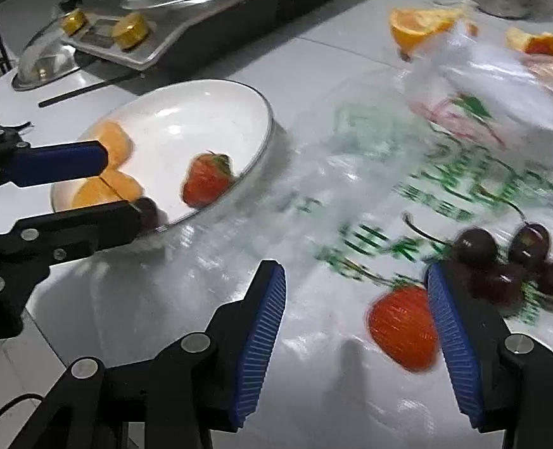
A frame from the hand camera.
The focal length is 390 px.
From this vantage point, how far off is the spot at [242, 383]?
Approximately 0.077 meters.
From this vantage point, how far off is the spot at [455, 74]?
Approximately 0.183 meters.
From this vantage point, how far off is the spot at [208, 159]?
Approximately 0.243 meters.
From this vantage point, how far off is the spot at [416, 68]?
Approximately 0.196 meters.
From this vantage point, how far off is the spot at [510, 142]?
Approximately 0.196 meters.
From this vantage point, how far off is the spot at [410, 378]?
Approximately 0.167 meters.
